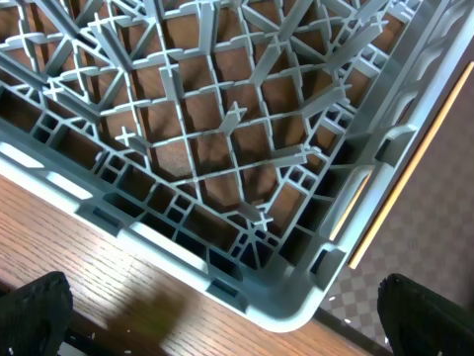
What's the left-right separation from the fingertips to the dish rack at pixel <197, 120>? Best guess: 0.022 m to the left.
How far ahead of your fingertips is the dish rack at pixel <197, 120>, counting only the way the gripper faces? Roughly 0.221 m ahead of the tips.
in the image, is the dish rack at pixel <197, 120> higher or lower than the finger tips The dish rack at pixel <197, 120> is higher in the image.
